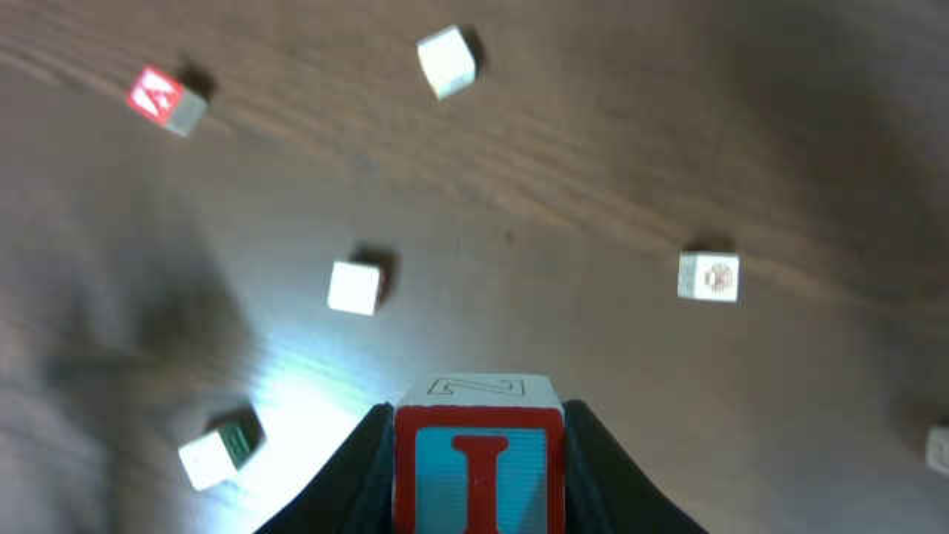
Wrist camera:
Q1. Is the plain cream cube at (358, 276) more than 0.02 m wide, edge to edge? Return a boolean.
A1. true

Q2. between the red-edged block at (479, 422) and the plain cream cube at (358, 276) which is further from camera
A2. the plain cream cube

